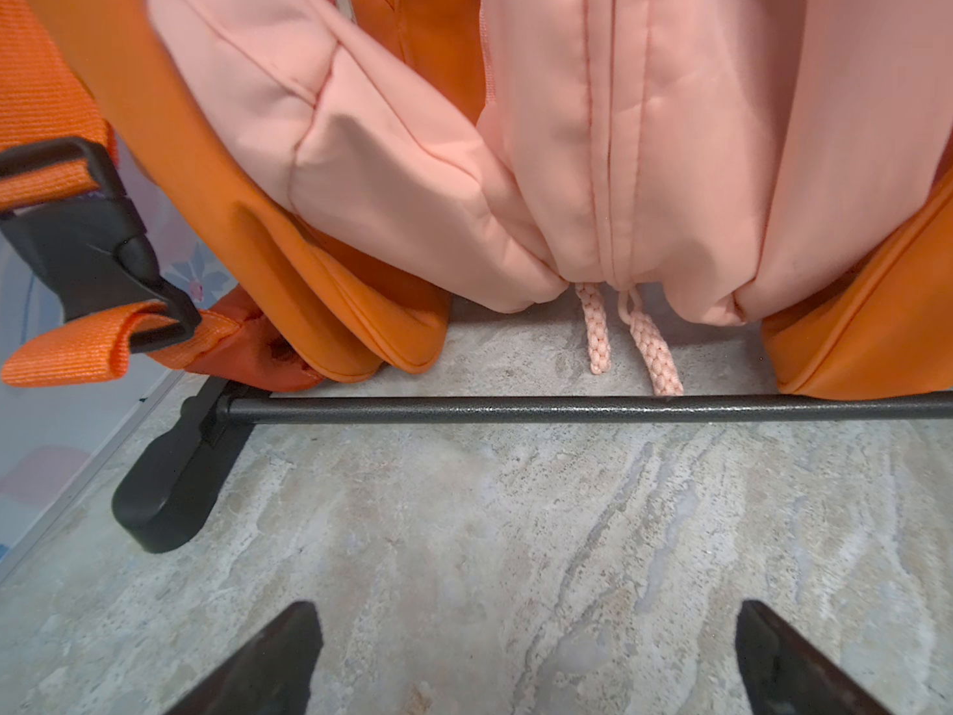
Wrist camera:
axial distance tip to the salmon-pink woven strap @ (20, 98) (metres): 0.10
the salmon-pink woven strap @ (20, 98) left/right of gripper: left
